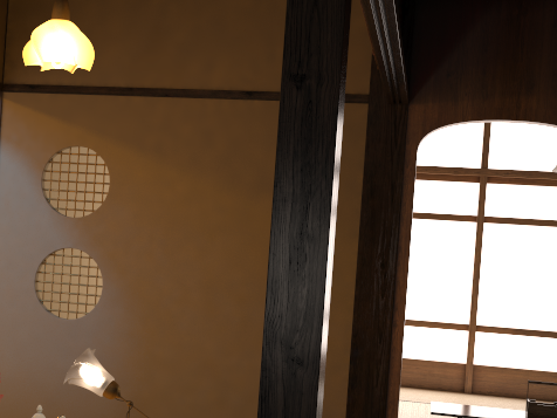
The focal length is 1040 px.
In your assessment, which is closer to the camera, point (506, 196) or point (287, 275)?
point (287, 275)

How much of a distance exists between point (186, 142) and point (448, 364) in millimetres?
4768

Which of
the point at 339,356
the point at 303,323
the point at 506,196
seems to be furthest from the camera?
the point at 506,196

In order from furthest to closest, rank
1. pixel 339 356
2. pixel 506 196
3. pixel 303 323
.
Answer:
1. pixel 506 196
2. pixel 339 356
3. pixel 303 323

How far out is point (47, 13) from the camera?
6060 millimetres

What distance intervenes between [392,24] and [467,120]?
6.44 feet

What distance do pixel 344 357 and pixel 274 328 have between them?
3917 millimetres

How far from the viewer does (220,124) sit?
19.3ft

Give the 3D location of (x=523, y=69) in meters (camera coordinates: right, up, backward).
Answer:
(1.27, 0.72, -5.66)

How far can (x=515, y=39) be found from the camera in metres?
5.68

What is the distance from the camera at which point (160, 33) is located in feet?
19.5

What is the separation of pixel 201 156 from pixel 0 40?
139 cm

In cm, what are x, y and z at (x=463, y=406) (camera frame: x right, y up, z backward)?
(137, -147, -786)

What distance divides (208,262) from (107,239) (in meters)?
0.62

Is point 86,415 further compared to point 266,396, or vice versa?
point 86,415

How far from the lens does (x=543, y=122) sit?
222 inches

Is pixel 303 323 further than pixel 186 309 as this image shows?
No

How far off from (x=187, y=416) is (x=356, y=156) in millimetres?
1729

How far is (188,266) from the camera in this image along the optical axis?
19.2ft

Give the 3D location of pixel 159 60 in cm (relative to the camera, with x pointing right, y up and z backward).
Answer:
(-68, 85, -595)

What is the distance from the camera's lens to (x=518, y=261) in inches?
547

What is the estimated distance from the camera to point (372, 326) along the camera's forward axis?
569 centimetres

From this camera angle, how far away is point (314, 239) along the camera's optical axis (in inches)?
73.0
